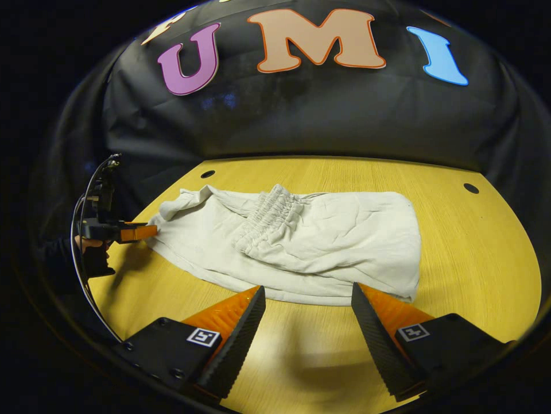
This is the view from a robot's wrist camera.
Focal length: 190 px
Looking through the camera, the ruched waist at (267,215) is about 28.6cm away.
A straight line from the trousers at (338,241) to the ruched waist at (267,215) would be 11.8cm long.
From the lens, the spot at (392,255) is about 19.3cm away.
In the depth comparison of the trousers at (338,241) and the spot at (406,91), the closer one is the trousers at (338,241).
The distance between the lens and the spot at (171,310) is 22.7cm.
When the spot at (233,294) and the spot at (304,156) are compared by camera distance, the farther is the spot at (304,156).
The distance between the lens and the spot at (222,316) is 9.8cm.
